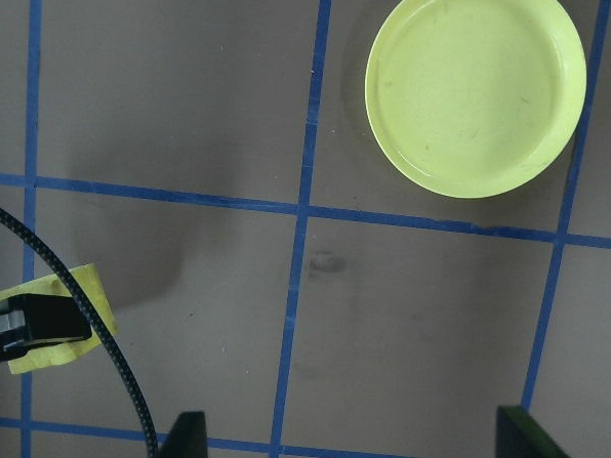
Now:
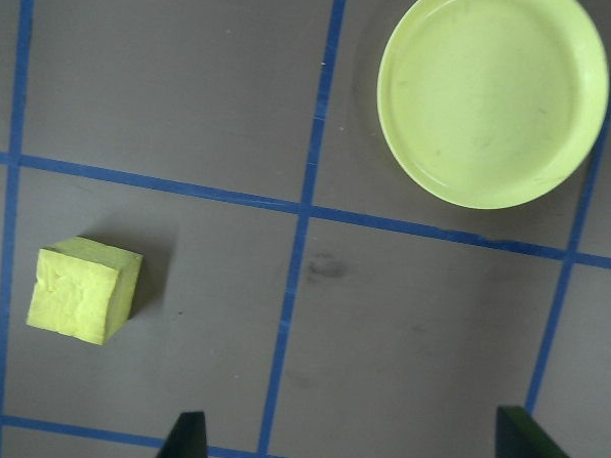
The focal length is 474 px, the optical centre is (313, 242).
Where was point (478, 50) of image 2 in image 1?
[458, 47]
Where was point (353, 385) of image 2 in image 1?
[360, 374]
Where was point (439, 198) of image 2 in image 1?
[430, 190]
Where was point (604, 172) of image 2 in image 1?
[589, 155]
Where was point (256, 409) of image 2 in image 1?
[270, 402]
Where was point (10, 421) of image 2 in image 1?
[38, 426]
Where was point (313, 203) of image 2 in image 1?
[310, 203]
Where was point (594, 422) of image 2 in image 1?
[596, 398]
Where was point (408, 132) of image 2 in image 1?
[396, 130]
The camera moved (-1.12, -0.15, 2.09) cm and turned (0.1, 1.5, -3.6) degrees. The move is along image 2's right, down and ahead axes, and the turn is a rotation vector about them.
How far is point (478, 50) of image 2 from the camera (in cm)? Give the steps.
Match in image 1: (458, 47)
Lens distortion: small
Without the rotation = (458, 47) rotated by (-0.1, -1.5, 3.6) degrees = (456, 59)
Disparity in x = 456 − 478 = -22 px
Pixels from centre = 456 − 313 = 143 px
Depth = (focal length × move right − pixels from centre × move ahead) / disparity = (474 × (-1.12) − 143 × 2.09) / (-22) = (-530.88 − 298.87) / (-22) = -829.75 / (-22) = 37.7 cm
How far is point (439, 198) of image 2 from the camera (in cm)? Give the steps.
Match in image 1: (430, 190)
Lens distortion: small
Without the rotation = (430, 190) rotated by (-0.1, -1.5, 3.6) degrees = (420, 198)
Disparity in x = 420 − 439 = -19 px
Pixels from centre = 420 − 313 = 107 px
Depth = (focal length × move right − pixels from centre × move ahead) / disparity = (474 × (-1.12) − 107 × 2.09) / (-19) = (-530.88 − 223.63) / (-19) = -754.51 / (-19) = 39.7 cm
